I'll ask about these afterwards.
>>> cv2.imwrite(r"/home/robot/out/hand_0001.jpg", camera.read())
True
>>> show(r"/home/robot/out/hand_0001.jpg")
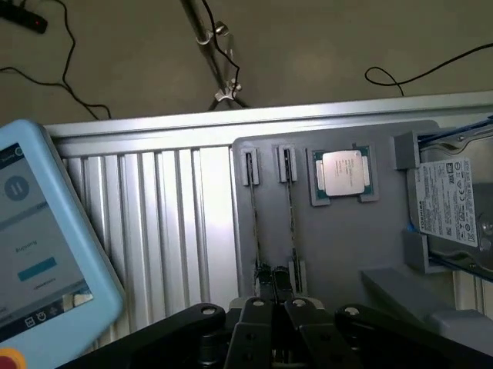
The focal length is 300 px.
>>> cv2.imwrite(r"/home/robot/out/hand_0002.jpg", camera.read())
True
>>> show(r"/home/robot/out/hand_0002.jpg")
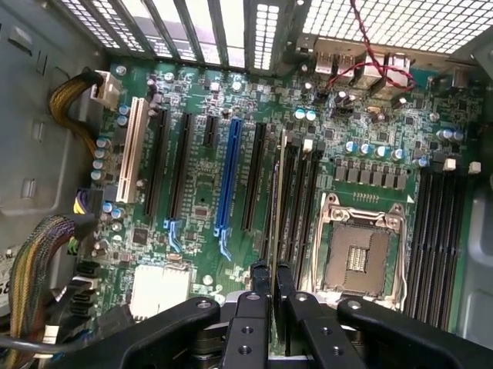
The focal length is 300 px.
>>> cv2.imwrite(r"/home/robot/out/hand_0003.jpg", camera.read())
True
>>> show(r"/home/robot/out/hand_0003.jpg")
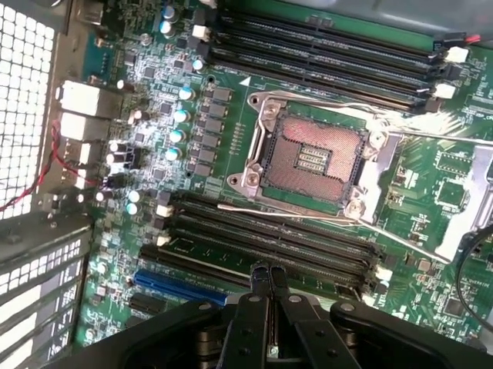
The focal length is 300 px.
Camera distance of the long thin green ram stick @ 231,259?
Close to 7.9 inches.
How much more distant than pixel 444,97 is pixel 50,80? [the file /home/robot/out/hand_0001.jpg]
Around 35.5 inches, I think.
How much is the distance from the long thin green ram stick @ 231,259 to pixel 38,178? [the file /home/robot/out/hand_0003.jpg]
About 5.2 inches, straight-line.
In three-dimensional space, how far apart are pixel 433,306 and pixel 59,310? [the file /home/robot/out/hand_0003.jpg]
Estimated: 10.4 inches.
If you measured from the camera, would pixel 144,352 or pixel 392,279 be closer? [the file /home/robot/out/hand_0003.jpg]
Pixel 144,352, I think.
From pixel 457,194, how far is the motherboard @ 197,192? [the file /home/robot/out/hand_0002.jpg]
Estimated: 8.6 inches.
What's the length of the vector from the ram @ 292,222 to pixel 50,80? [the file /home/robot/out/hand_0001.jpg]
Best guess: 51.8 inches.
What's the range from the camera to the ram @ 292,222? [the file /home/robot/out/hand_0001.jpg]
The camera is 11.8 inches from the ram @ 292,222.
